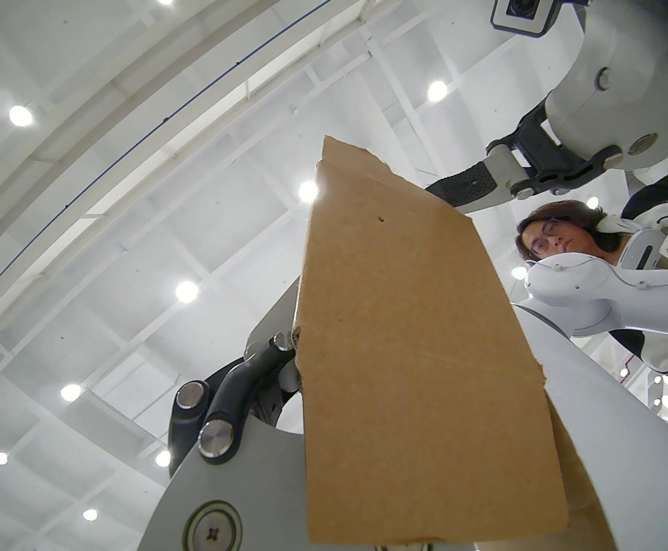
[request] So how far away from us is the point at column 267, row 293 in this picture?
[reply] Around 3.99m
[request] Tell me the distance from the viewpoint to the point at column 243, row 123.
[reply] Around 3.29m
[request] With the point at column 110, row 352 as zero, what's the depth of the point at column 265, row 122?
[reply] Around -0.58m
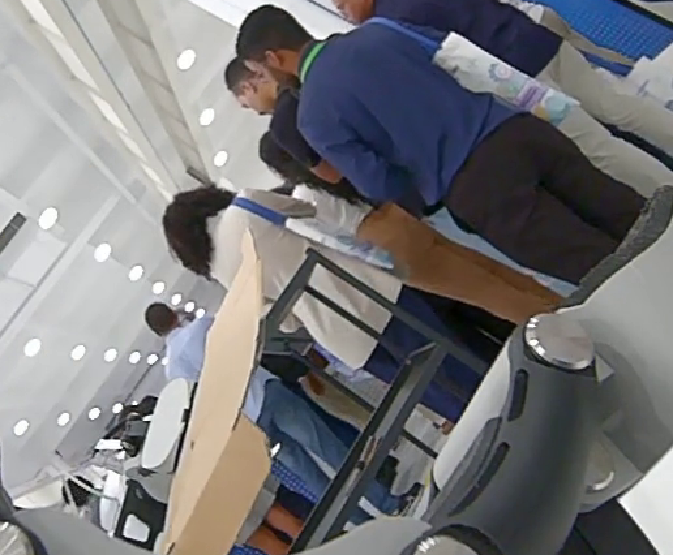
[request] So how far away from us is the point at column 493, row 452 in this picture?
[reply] Around 0.08m
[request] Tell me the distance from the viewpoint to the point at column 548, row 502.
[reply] Around 0.08m
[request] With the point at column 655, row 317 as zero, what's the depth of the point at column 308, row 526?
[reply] Around 1.61m
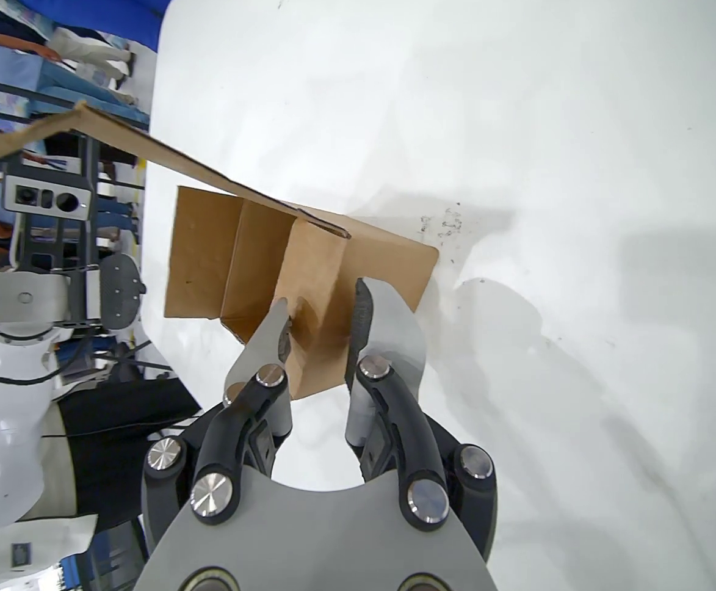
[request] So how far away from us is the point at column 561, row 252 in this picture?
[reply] Around 0.13m
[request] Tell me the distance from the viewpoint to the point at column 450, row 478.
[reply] Around 0.07m
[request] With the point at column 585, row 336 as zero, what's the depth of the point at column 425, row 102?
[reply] Around 0.04m
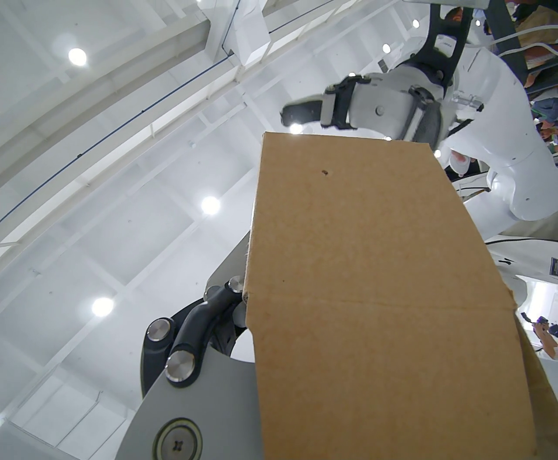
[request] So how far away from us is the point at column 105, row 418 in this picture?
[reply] Around 3.29m
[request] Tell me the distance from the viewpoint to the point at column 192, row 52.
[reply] Around 3.07m
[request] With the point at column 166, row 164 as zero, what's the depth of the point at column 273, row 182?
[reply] Around -3.30m
